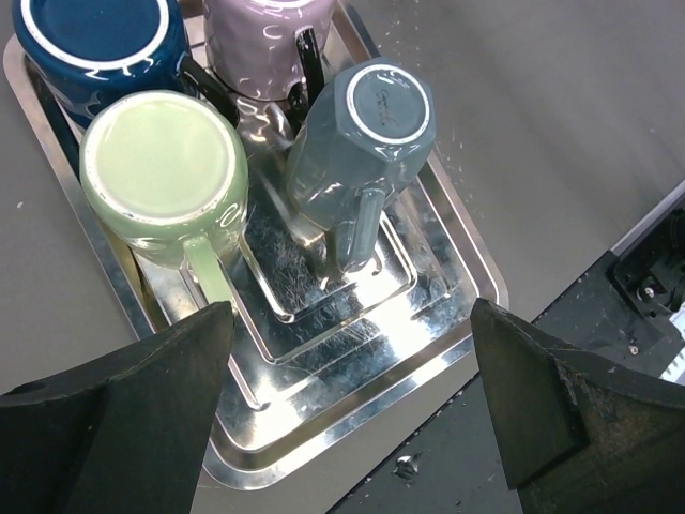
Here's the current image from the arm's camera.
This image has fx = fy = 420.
1. Should I tell a person facing the camera to turn to their left from the lilac mug at pixel 264,43 to find the dark blue mug at pixel 99,53?
A: yes B: no
B
2. Would shifting the lilac mug at pixel 264,43 to the right, in the camera's view, reduce its clearance from the dark blue mug at pixel 99,53?
A: no B: yes
A
